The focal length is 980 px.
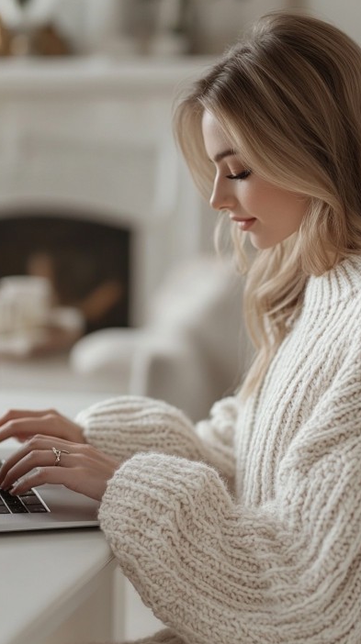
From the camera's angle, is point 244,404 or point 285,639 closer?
point 285,639

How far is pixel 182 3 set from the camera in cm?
367

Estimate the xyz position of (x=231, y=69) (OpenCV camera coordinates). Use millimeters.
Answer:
(53, -267, 1041)

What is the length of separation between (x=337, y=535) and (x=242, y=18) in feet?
10.4

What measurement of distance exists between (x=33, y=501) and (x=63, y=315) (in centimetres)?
226

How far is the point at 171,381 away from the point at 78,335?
2.27 ft

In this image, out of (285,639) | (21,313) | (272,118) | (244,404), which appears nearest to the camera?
(285,639)

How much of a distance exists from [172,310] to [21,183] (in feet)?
4.72

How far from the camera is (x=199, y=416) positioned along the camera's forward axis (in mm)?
2498

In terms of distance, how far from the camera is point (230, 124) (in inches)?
40.1

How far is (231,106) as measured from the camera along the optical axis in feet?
3.33

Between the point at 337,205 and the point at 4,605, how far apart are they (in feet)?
1.72

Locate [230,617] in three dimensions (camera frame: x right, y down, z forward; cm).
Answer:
(4, 26, 84)

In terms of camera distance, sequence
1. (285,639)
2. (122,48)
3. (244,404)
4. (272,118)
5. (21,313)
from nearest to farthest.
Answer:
(285,639) → (272,118) → (244,404) → (21,313) → (122,48)

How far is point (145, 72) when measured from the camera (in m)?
3.72

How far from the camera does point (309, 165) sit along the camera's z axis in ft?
3.28

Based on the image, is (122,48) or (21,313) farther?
(122,48)

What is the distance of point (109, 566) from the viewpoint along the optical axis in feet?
2.95

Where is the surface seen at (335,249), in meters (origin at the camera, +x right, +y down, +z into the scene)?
(0.16, -0.08, 1.04)

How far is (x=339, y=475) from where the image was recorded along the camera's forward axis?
84cm

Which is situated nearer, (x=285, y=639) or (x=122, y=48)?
(x=285, y=639)

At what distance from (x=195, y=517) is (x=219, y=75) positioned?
0.47 m

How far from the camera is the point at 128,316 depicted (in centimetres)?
417
